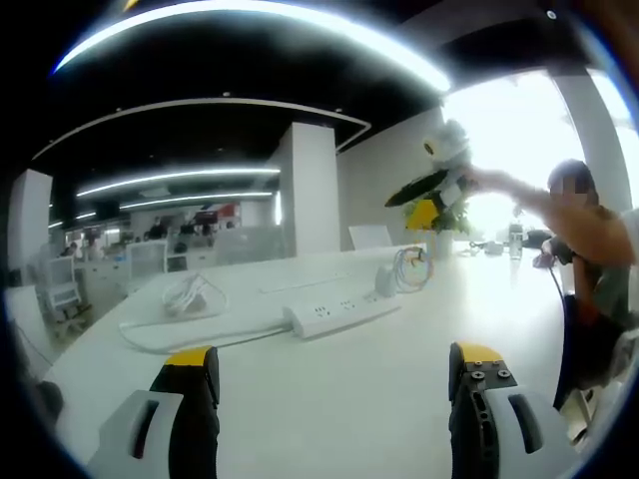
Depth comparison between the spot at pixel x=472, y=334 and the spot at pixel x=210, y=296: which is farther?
The spot at pixel x=210, y=296

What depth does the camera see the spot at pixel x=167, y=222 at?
Approx. 352cm

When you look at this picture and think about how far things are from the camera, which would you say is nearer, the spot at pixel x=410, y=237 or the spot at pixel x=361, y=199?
The spot at pixel x=410, y=237

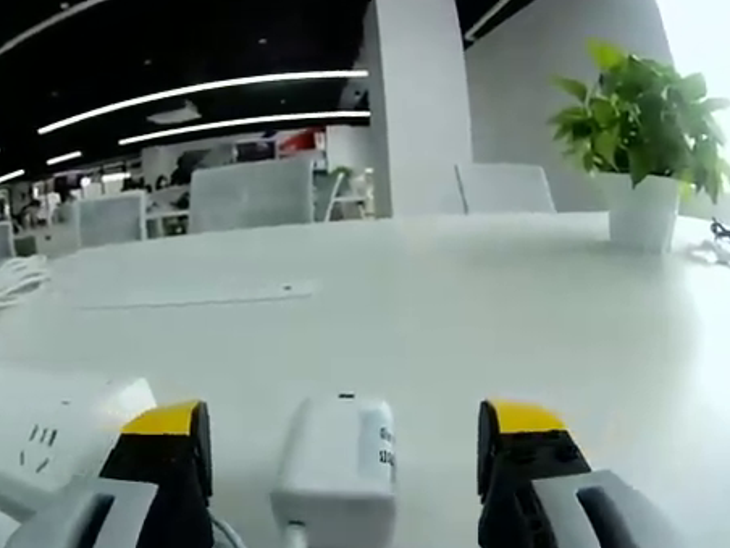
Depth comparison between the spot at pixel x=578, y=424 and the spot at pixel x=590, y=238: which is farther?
The spot at pixel x=590, y=238

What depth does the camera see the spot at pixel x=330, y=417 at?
Approx. 10cm

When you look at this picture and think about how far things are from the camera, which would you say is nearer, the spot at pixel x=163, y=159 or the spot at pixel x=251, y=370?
The spot at pixel x=251, y=370

